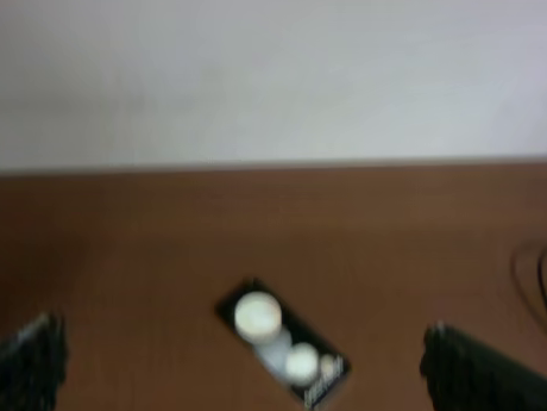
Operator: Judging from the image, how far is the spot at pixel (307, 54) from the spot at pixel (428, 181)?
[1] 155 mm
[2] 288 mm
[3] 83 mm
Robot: [2]
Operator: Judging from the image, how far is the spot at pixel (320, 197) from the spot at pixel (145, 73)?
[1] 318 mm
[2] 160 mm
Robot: [1]
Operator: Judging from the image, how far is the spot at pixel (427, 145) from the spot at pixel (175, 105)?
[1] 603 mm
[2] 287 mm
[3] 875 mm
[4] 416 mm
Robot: [4]
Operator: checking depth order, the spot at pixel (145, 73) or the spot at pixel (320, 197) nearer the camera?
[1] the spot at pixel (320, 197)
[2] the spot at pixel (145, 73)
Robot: [2]
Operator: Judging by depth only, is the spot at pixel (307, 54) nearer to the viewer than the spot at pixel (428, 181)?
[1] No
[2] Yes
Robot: [2]
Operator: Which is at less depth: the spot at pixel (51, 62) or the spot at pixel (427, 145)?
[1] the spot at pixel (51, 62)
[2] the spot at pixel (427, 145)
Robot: [1]
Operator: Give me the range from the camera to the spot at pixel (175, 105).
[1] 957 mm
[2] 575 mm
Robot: [2]
